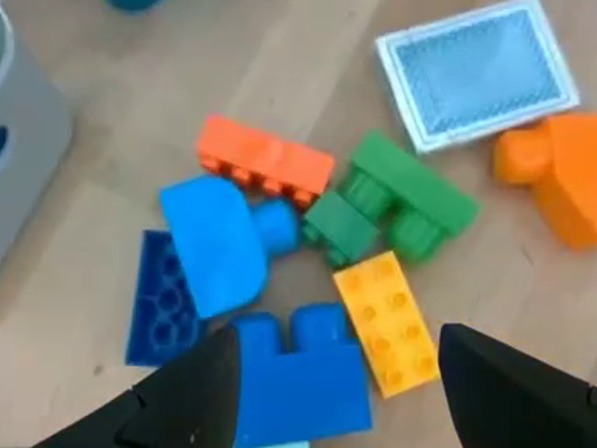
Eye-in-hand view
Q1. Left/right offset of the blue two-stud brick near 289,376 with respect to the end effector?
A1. 1.1 centimeters left.

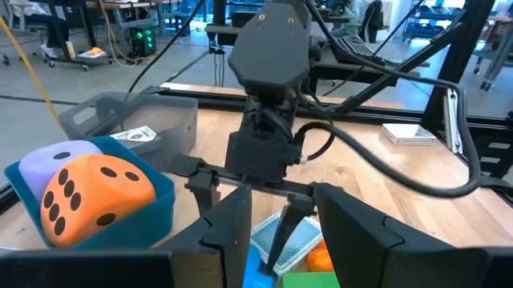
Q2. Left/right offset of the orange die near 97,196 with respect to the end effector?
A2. 15.9 centimeters left.

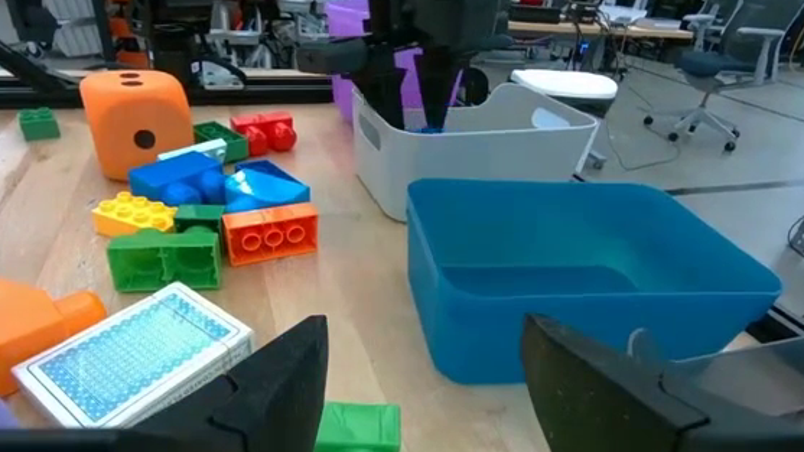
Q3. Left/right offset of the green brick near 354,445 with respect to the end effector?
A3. 2.0 centimeters left.

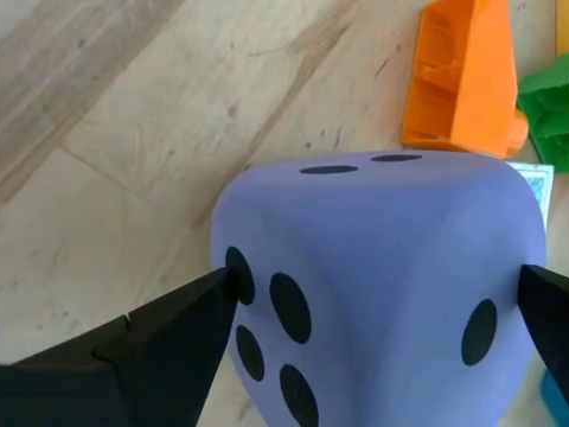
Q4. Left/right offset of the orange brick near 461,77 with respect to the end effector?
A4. 3.8 centimeters right.

